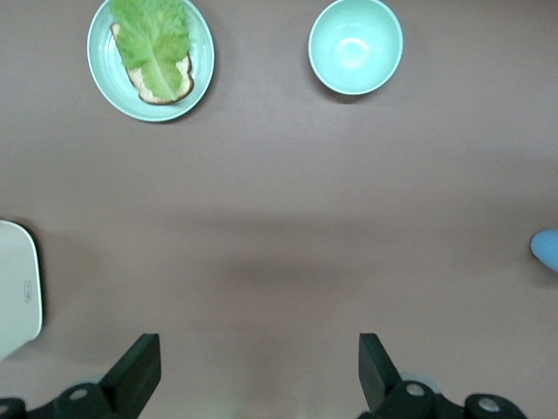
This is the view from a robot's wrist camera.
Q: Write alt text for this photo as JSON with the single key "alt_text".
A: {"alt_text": "Top-down view of a table with a leaf of lettuce on bread on a pale plate, an empty bowl, and two black gripper fingers at the bottom."}
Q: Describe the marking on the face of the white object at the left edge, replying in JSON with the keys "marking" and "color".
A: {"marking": "small faint logo-like mark near the right edge", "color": "grey"}
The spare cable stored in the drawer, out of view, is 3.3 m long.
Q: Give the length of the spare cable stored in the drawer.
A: 3.3 m
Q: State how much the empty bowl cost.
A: I can't tell what the bowl cost from the photo.
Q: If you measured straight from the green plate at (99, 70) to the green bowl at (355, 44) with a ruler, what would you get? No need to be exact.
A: 40 centimetres
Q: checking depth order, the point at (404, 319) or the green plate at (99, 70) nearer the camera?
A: the green plate at (99, 70)
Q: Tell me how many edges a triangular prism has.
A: A triangular prism has nine edges.
